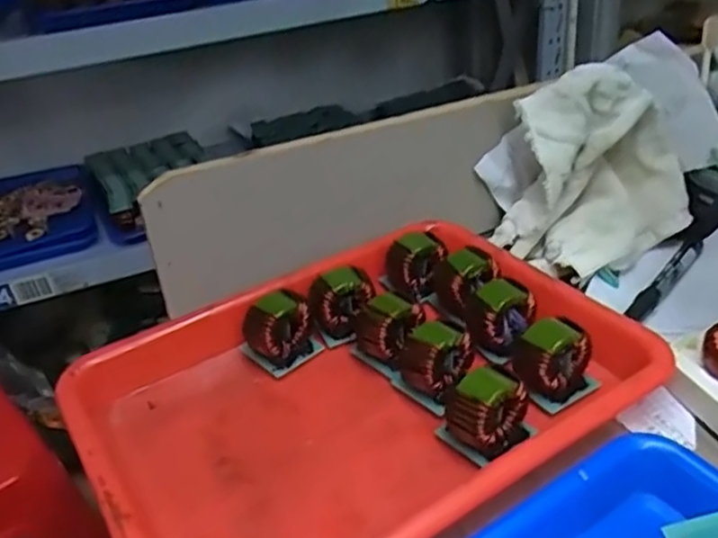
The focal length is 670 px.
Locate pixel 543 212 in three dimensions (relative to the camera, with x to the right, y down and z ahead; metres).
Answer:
(0.155, -0.047, 0.560)

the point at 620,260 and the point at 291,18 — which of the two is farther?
the point at 291,18

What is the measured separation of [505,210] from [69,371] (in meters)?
0.392

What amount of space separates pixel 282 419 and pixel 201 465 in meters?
0.059

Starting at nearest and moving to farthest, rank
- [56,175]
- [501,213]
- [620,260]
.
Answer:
[620,260]
[501,213]
[56,175]

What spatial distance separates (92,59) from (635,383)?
37.60 inches

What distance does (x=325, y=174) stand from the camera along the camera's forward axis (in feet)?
1.771

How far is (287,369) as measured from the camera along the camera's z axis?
487 mm

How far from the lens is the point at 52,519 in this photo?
81.9cm

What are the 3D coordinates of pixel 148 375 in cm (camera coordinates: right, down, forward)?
(-15.2, 7.7, 48.5)

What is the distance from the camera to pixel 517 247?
1.920 ft

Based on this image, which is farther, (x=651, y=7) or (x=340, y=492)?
(x=651, y=7)

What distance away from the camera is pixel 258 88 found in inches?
52.49

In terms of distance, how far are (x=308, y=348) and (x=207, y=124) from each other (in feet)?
3.369

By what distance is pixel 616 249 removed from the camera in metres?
0.530

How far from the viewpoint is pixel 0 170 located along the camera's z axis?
1.421 metres

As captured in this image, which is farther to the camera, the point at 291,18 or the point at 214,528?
the point at 291,18

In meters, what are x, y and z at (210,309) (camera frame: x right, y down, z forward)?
(-0.112, 0.030, 0.507)

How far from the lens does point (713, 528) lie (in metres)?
0.299

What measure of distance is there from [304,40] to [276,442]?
3.051ft

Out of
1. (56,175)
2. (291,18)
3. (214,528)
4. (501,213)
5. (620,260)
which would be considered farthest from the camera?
(56,175)

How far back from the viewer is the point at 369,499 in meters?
0.394

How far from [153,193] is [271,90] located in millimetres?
888
